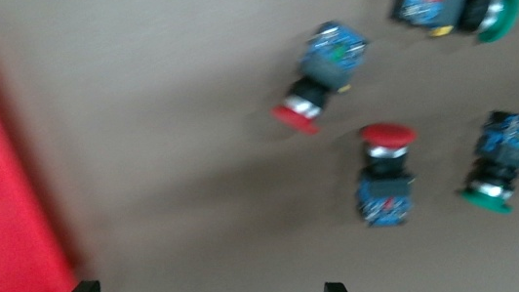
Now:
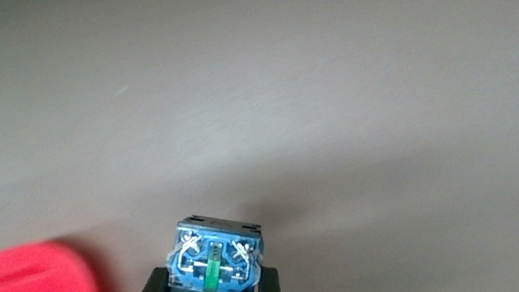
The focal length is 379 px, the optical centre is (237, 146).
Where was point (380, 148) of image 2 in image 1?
out of view
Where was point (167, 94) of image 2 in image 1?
out of view
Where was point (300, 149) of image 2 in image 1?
out of view
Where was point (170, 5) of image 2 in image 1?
out of view
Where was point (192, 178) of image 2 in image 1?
out of view
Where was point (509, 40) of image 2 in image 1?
out of view
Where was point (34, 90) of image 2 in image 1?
out of view
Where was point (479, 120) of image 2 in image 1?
out of view
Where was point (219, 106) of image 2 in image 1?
out of view
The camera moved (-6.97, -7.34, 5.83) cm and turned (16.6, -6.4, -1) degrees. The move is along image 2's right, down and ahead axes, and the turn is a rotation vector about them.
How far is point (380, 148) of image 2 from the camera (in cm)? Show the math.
Same point in image 1: out of view, so can't triangulate
Depth ~ 24.5 cm
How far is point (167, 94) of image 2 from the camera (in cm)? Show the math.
Same point in image 1: out of view, so can't triangulate
Depth ~ 25.7 cm
